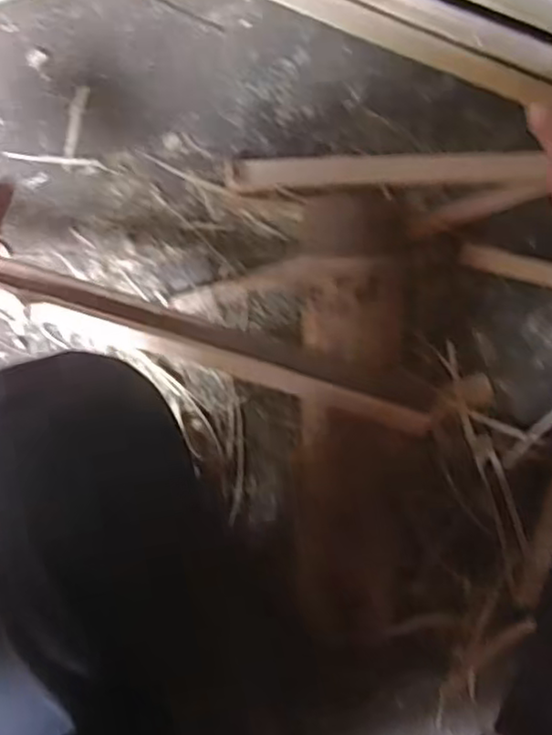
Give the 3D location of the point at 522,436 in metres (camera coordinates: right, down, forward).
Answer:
(0.207, 0.058, 0.578)

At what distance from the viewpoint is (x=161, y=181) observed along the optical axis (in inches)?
21.56

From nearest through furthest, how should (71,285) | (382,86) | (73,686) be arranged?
1. (73,686)
2. (71,285)
3. (382,86)

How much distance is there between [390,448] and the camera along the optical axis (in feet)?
1.722

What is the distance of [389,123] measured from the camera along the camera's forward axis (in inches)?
21.85

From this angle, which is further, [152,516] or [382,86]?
[382,86]

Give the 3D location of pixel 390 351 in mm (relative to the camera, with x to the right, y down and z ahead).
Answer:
(86, -12, 510)

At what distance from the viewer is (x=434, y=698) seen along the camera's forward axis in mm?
603

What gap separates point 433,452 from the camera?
568 mm

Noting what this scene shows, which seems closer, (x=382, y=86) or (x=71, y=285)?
(x=71, y=285)

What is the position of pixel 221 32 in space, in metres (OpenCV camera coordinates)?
(-0.044, -0.267, 0.537)

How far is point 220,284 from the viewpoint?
55.6 cm

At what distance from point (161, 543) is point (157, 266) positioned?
11.76 inches

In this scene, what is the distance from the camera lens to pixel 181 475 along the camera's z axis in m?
0.320

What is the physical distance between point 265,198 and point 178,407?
0.186 meters

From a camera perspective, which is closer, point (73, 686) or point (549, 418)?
point (73, 686)

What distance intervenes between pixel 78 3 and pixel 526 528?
56.8cm

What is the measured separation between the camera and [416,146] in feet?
1.838

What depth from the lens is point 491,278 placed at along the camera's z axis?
0.569 meters

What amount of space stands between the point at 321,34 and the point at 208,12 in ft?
0.301

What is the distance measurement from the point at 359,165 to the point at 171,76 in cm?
16.8

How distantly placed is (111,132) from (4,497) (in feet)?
1.200

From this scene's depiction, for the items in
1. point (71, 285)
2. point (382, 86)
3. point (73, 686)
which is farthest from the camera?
point (382, 86)
